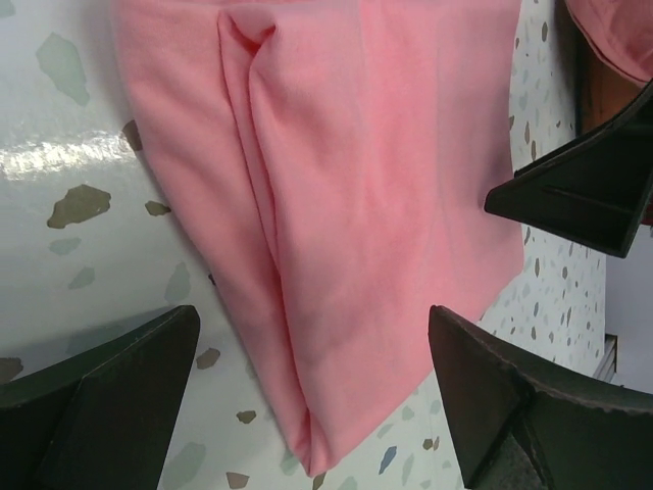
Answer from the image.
(1) Still short of the cloth near <324, 138> after the jaws advance 8 cm straight ahead?
Solution: Nope.
(2) Is the pointing axis of your fingers within 2 cm of the cloth near <324, 138>?
Solution: Nope.
